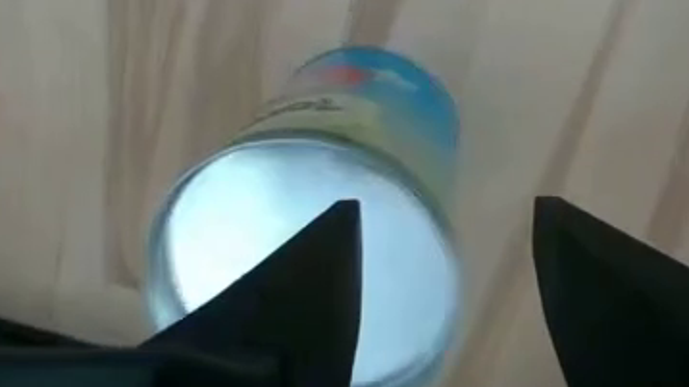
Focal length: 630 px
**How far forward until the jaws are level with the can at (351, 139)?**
approximately 2.5 cm

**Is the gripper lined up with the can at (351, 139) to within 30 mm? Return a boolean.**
true

